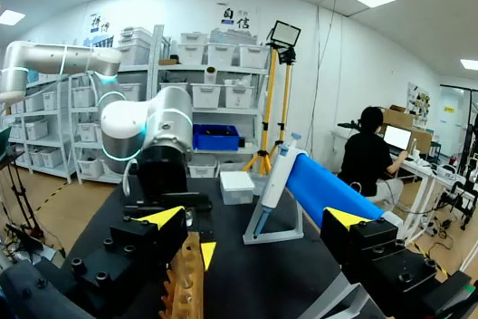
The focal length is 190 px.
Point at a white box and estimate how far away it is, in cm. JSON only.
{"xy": [236, 185], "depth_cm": 62.6}
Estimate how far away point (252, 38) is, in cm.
219.6
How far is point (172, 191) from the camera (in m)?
0.245
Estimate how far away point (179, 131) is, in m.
0.316
